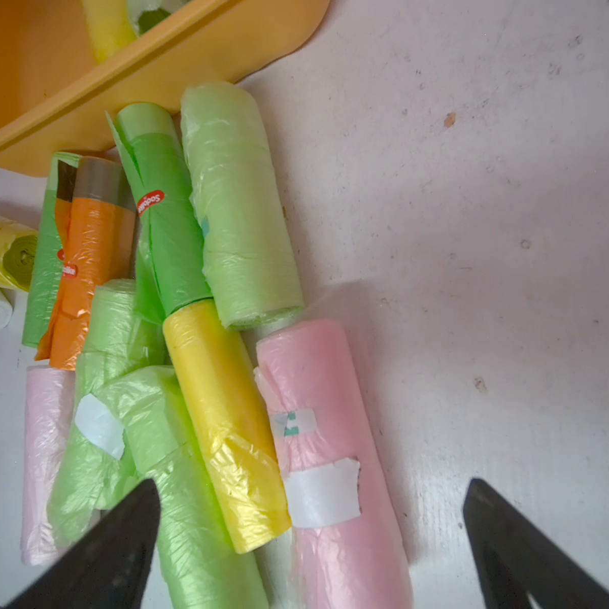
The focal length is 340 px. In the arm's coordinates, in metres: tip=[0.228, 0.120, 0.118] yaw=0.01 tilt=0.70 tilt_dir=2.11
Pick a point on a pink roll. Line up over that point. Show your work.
Pink roll: pixel (330, 449)
Where the gripper would land: (386, 423)
Gap right in the picture: about -0.020 m
Gap up in the picture: about -0.006 m
Picture right, in the arm's axes = (cos(yaw), sin(yaw)) = (cos(0.01), sin(0.01)) = (1.000, 0.010)
Picture up, in the arm's axes = (-sin(yaw), cos(yaw)) = (-0.010, 1.000)
Move = gap right * picture right + gap up * picture up = -0.020 * (1.000, 0.010) + (-0.006) * (-0.010, 1.000) = (-0.020, -0.006) m
New position = tip + move = (0.228, 0.120) + (-0.020, -0.006) = (0.208, 0.114) m
Length of the move = sqrt((-0.020)^2 + (-0.006)^2) = 0.021 m
Lined up before moving (within 0.02 m)? 0.021 >= 0.02, so no
